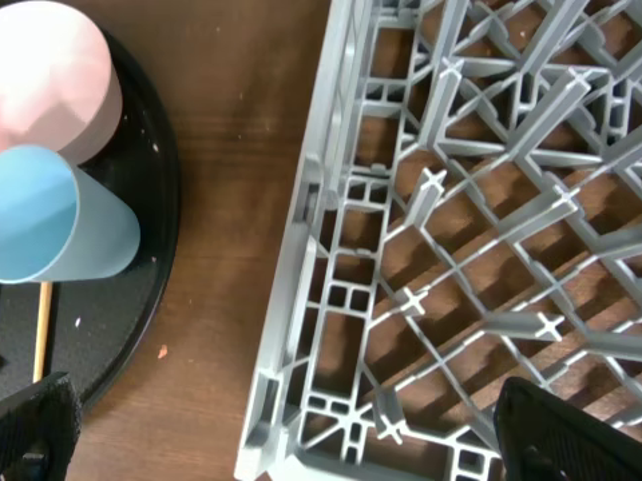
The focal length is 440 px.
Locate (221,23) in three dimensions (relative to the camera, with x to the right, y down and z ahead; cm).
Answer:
(-7.7, -16.8, 32.7)

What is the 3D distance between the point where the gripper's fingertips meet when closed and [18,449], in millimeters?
50

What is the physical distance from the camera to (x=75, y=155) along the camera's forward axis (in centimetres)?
27.9

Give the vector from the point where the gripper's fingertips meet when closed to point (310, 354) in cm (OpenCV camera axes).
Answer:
(0.2, 3.4, 16.7)

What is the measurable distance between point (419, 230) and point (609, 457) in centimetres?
20.1

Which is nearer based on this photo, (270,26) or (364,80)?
(364,80)

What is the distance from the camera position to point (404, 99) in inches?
11.05

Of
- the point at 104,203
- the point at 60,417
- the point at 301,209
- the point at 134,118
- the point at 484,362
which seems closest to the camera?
the point at 60,417

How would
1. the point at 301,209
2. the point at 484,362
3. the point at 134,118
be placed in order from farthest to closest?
the point at 134,118 > the point at 484,362 > the point at 301,209

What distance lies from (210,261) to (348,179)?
10.9cm

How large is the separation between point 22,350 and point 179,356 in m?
0.120

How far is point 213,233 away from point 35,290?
0.462 feet

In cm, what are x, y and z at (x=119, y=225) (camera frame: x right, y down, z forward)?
(-12.7, -1.0, 26.3)

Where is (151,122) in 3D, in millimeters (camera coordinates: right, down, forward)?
(-123, -86, 305)

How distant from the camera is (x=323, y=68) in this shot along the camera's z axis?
0.199m

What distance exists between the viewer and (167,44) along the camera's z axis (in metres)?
0.329

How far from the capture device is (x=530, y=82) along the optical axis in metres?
0.275

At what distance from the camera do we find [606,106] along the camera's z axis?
0.871ft

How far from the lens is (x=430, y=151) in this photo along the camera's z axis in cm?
28.7

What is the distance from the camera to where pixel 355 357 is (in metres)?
0.271

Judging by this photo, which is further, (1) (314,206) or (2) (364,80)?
(2) (364,80)

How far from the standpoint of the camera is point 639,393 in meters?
0.239

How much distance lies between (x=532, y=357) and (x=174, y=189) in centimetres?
24.9

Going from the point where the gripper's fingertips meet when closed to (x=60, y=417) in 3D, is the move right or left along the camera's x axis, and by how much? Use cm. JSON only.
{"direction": "left", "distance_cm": 4.4}

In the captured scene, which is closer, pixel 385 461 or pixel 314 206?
pixel 314 206

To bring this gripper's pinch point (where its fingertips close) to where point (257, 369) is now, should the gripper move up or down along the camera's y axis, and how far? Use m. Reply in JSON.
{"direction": "down", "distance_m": 0.020}

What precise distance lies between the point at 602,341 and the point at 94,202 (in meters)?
0.278
